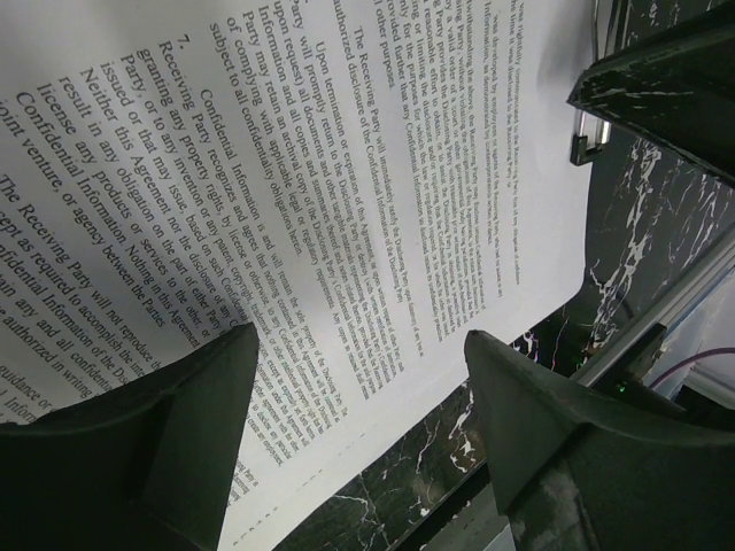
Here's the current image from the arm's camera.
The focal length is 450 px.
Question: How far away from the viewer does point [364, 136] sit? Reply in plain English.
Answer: Estimated at 14.4 centimeters.

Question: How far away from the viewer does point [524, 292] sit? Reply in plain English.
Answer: Estimated at 25.7 centimeters.

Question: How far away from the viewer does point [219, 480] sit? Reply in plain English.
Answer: Estimated at 11.1 centimeters.

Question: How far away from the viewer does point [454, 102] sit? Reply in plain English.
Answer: Estimated at 16.1 centimeters.

